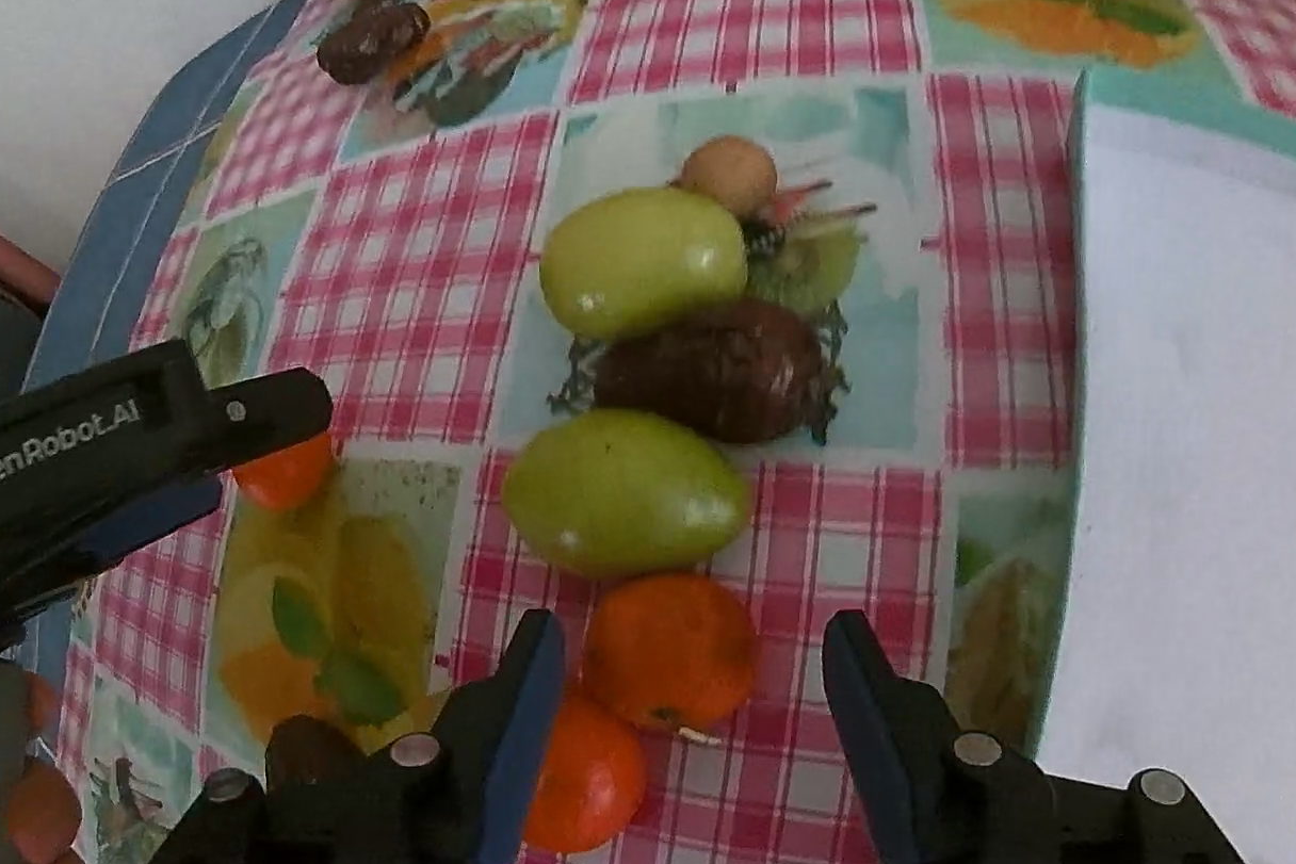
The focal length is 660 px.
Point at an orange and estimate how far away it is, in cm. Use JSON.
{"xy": [669, 647], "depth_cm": 12.1}
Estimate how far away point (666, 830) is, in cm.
13.9
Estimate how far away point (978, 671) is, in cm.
13.0
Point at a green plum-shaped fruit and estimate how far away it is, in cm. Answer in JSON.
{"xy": [640, 257], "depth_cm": 14.6}
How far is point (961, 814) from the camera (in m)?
0.06
